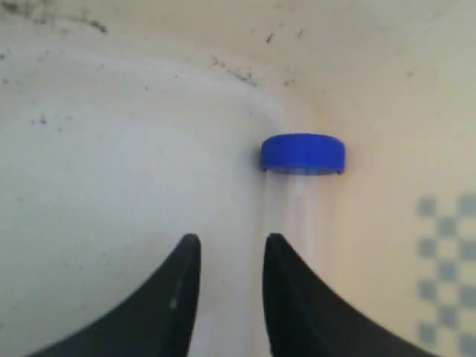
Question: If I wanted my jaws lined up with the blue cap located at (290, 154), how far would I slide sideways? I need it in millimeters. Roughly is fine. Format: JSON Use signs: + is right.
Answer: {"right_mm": 22}

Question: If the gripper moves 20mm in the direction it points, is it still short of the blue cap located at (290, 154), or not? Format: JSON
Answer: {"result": true}

